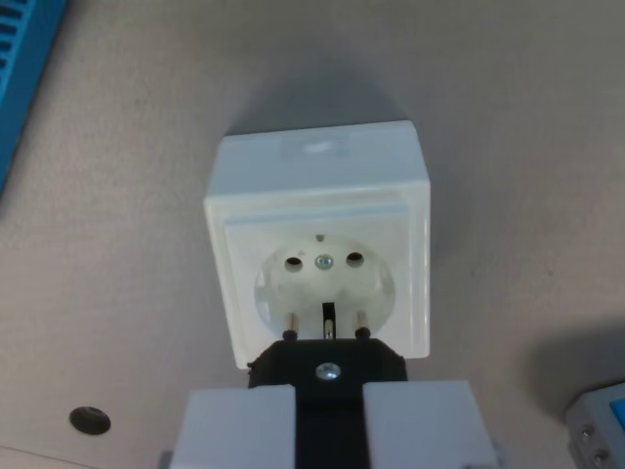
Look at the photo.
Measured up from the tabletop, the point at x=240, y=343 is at 49 mm.
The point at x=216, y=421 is 116 mm above the tabletop.
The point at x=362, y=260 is 33 mm above the tabletop.
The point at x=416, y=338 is 50 mm above the tabletop.
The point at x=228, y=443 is 121 mm above the tabletop.
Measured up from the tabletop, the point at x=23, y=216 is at 0 mm.
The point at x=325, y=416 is 112 mm above the tabletop.
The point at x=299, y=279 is 33 mm above the tabletop.
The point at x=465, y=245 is 0 mm above the tabletop.
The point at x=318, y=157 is 25 mm above the tabletop.
